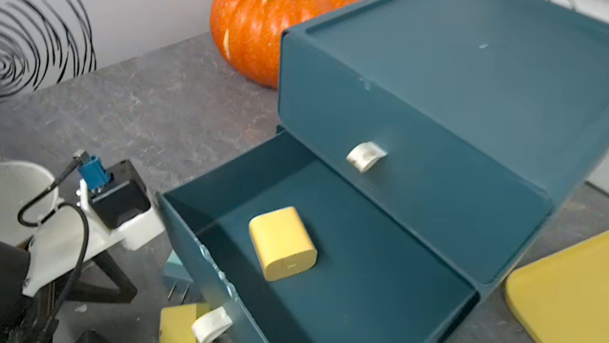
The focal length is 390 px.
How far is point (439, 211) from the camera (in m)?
0.229
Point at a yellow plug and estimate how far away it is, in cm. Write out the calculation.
Position in the image: (286, 253)
Opposite edges: (256, 251), (308, 234)
Apparent size = sqrt((308 - 256)^2 + (251 - 234)^2) = 55 px
Real size: about 4.1 cm
Distance = focal length * real size / apparent size = 390 * 4.1 / 55 = 29.1 cm
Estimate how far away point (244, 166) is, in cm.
32.8
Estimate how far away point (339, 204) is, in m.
0.351
